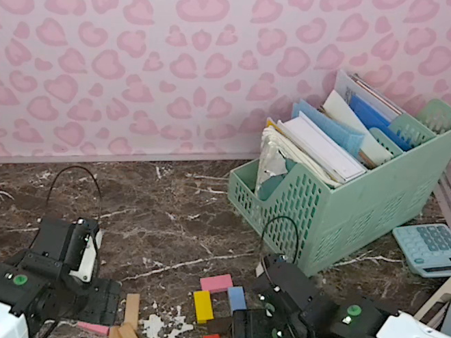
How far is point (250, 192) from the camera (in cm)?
105.7
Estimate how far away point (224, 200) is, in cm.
115.6
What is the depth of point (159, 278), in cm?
102.6
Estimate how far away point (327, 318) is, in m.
0.63
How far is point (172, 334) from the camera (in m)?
0.95
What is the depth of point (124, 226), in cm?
111.3
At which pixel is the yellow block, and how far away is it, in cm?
(204, 313), 96.6 cm
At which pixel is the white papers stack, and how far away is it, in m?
(287, 139), 0.897 m
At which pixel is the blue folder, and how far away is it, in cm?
(370, 115), 99.8 cm
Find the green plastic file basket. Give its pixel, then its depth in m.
(321, 226), 0.876 m
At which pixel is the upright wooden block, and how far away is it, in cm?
(133, 298), 98.6 cm
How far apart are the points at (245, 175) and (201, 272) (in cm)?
22.8
